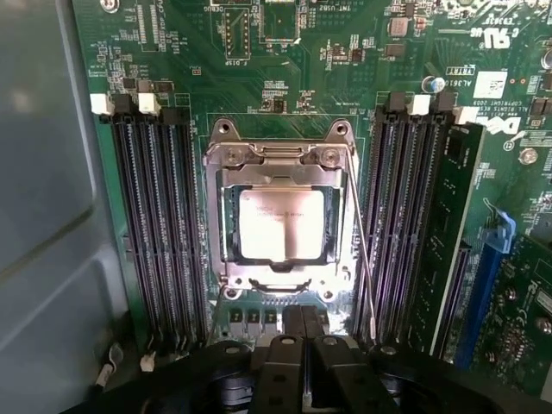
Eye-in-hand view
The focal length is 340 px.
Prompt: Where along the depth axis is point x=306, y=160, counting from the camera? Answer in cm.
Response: approximately 16.5 cm

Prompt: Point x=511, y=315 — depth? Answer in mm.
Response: approximately 168 mm

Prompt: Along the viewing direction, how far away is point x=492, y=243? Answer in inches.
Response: approximately 6.9 in

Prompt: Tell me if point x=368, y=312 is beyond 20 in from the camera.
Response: nope

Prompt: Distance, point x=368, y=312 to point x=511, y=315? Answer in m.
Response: approximately 0.071 m

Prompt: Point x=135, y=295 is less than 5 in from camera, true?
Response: nope

